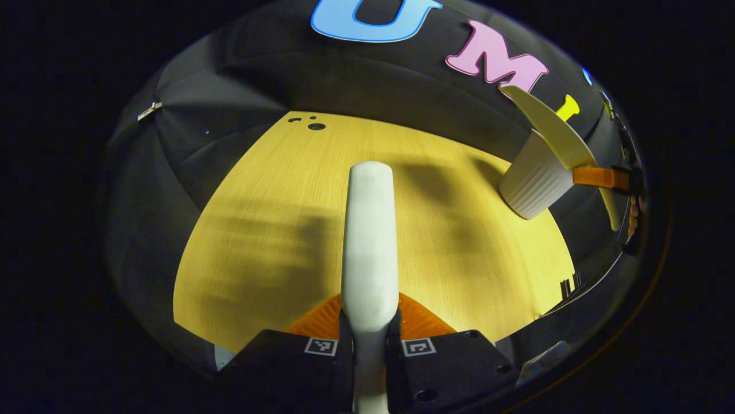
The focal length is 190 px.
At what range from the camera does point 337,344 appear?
6.5 centimetres

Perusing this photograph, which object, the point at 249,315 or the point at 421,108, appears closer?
the point at 249,315

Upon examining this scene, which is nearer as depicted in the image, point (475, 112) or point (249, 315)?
point (249, 315)

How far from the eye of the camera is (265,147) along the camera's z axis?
35.6cm

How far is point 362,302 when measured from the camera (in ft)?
0.322

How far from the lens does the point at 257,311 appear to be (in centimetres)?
16.5

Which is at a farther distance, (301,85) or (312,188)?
(301,85)

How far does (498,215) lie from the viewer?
14.57 inches

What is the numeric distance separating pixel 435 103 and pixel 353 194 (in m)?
0.554

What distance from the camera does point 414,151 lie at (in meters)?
0.463

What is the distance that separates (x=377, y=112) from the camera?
526mm

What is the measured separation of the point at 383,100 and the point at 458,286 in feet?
1.926

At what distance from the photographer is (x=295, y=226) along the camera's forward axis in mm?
254

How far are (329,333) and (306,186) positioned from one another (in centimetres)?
27.5

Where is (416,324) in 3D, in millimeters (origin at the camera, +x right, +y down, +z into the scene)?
(30, 77, 89)

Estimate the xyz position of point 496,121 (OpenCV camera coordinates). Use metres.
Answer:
(0.485, -0.385, 0.477)

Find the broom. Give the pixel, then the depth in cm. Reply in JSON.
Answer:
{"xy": [370, 241], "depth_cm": 11.7}

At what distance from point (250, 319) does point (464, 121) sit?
31.40 inches
